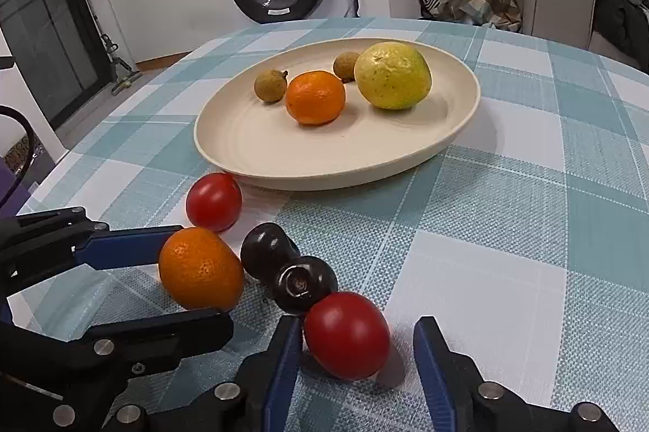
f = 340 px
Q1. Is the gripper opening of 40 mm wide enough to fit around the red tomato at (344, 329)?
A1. Yes

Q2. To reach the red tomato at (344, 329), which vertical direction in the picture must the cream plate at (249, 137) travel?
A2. Down

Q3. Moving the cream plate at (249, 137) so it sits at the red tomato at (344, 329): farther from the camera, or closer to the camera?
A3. Closer

